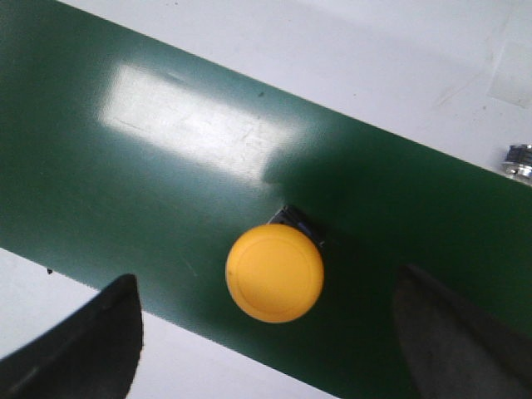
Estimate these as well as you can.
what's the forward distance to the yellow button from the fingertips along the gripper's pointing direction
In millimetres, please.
Roughly 24 millimetres
